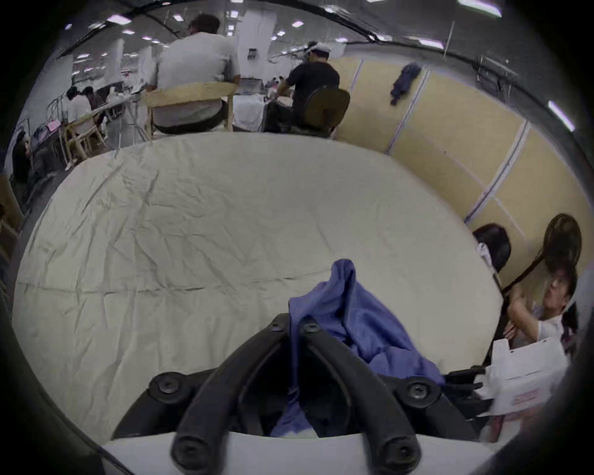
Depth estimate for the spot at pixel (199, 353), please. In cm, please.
17.9cm
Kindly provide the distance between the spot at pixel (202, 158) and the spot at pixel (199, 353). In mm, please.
531mm
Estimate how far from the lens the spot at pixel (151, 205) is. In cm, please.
30.9cm
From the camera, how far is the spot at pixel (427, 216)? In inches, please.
23.1in
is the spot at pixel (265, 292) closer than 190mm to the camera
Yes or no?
no
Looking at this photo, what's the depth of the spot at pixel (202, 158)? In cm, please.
47.3cm
